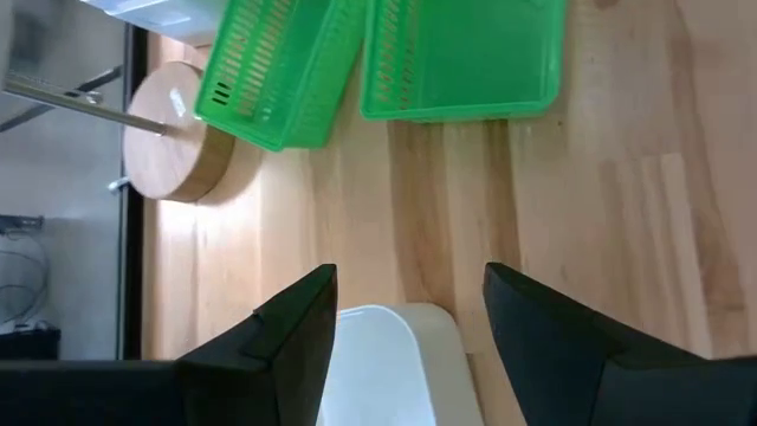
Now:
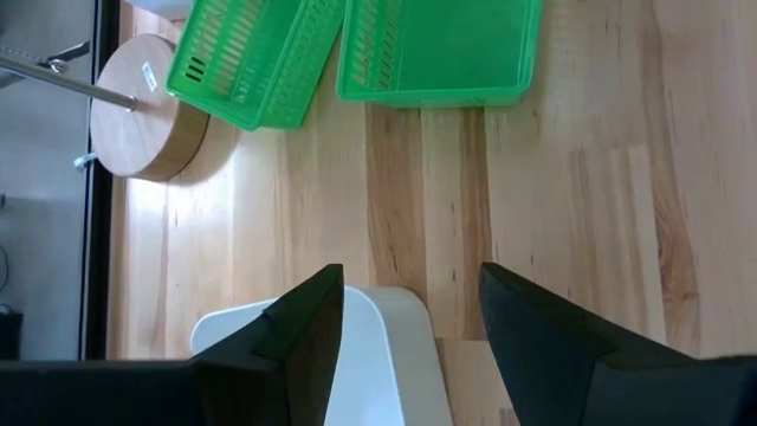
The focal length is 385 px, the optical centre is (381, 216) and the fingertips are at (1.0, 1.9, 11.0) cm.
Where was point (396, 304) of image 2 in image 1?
[426, 320]
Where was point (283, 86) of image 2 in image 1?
[306, 107]
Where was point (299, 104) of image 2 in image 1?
[321, 123]
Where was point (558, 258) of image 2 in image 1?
[592, 272]
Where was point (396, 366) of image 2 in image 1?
[429, 381]
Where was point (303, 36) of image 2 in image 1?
[324, 57]
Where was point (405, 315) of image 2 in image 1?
[435, 330]
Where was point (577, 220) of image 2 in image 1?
[610, 232]
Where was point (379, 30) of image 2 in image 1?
[399, 48]
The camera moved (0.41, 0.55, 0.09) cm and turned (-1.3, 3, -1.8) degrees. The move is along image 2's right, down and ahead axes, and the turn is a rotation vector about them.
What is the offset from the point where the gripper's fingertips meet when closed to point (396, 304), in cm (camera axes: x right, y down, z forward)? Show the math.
Same point in image 1: (426, 320)
Lens distortion: small
With the camera's turn undone = (426, 320) rotated by (1.3, -3, 1.8) degrees = (402, 311)
Shift in y = 311 - 304 = 7 px, too small to triangulate
Depth ≈ 22.3 cm
Right of the camera = (x - centre x) · depth / focal length = (396 - 381) · 22.3 / 385 = 0.9 cm
Down from the camera = (y - centre y) · depth / focal length = (304 - 216) · 22.3 / 385 = 5.1 cm
From the fingertips = (right, down, depth) - fingertips = (0.9, 5.1, 22.3) - (1.0, 1.9, 11.0) = (-0.1, 3.2, 11.3) cm
Between the fingers? no
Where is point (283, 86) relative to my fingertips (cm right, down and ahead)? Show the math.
Same point in image 1: (306, 107)
Lens distortion: small
With the camera's turn undone = (306, 107) rotated by (1.3, -3, 1.8) degrees = (288, 94)
Shift in y = 94 - 86 = 8 px, too small to triangulate
Depth ≈ 27.5 cm
Right of the camera = (x - centre x) · depth / focal length = (283 - 381) · 27.5 / 385 = -7.0 cm
Down from the camera = (y - centre y) · depth / focal length = (86 - 216) · 27.5 / 385 = -9.3 cm
From the fingertips = (right, down, depth) - fingertips = (-7.0, -9.3, 27.5) - (1.0, 1.9, 11.0) = (-8.0, -11.2, 16.5) cm
Between the fingers? no
